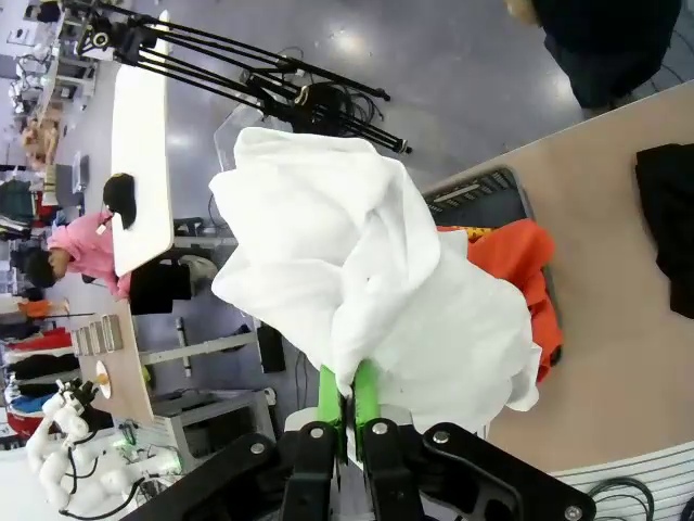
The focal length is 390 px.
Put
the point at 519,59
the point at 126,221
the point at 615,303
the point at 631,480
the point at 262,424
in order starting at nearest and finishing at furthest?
the point at 615,303 → the point at 631,480 → the point at 519,59 → the point at 126,221 → the point at 262,424

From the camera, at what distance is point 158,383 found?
3.229 meters

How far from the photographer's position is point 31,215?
4329 mm

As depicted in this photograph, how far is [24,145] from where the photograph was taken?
543.9 cm

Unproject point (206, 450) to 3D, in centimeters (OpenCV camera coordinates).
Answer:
(-94.2, 127.5, 232.8)

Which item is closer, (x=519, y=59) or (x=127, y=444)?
(x=519, y=59)

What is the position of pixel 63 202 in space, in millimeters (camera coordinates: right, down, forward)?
(-3851, -810, 4340)

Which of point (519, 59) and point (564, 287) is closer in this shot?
point (564, 287)

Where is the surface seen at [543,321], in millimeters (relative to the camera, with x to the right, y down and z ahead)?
(261, 79, 470)

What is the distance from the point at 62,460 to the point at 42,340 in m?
1.536

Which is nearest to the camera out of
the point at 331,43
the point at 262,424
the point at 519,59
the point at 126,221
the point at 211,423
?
the point at 519,59

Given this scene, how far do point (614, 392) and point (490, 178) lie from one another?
16.68 inches

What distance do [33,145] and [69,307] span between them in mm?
3645

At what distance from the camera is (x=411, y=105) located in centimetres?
171.2

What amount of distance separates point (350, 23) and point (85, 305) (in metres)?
4.424

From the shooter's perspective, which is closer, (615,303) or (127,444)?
(615,303)

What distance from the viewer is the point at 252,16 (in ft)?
7.819

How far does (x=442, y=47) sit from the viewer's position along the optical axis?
1.595 metres

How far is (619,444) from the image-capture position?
1.707 feet

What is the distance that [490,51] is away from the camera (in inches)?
57.68

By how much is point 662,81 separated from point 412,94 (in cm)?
113.7

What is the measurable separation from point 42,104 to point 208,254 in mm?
5086

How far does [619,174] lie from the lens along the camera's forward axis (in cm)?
52.7
